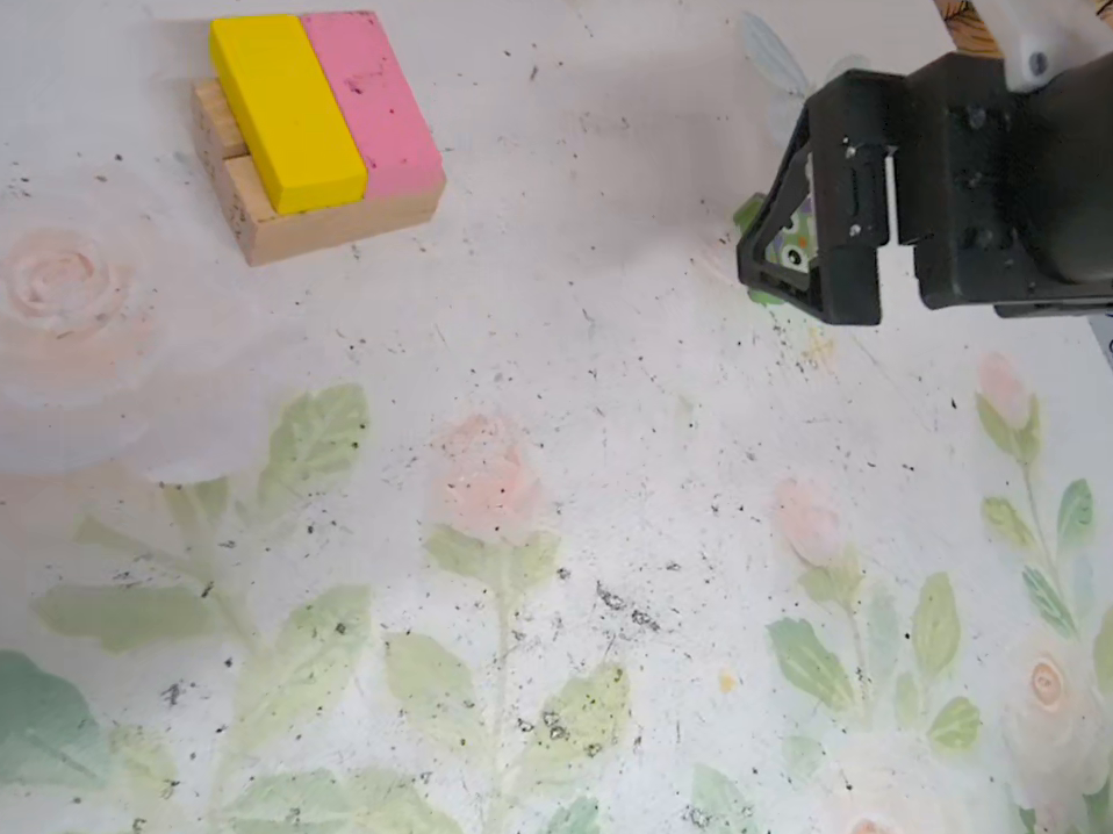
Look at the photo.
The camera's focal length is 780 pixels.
I'd like to know the width of the yellow bar seen at x=277, y=90.

0.033 m

Let me check the distance from the pink slab seen at x=385, y=123 to the yellow bar seen at x=277, y=90.

0.035 m

Tell me how far into the scene the yellow bar seen at x=277, y=90 sits, measured from the camera.

0.261 m

Give me the depth of the pink slab seen at x=385, y=123.

0.275 m

